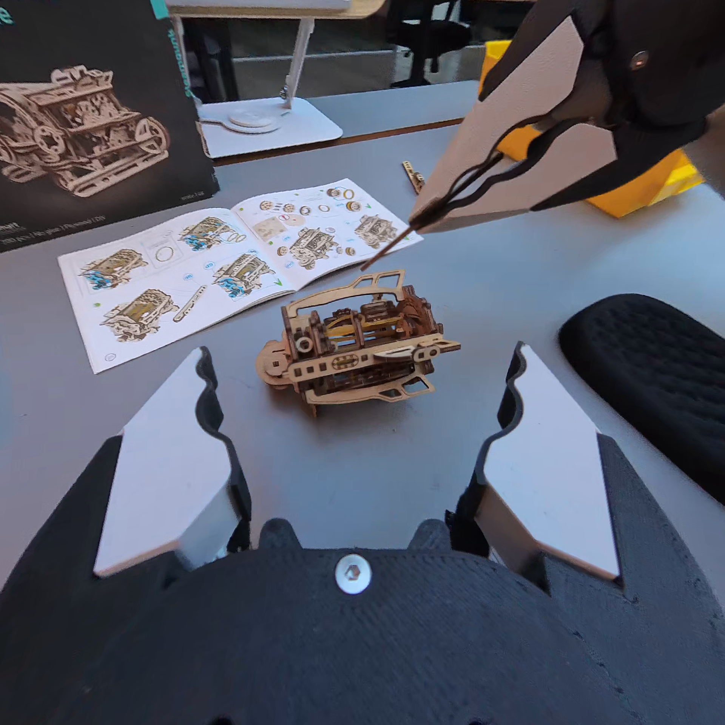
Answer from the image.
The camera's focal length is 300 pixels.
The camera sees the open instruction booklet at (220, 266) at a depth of 26.4 cm.
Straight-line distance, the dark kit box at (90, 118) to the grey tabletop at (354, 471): 33.3 cm.
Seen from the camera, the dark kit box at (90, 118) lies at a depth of 23.7 cm.
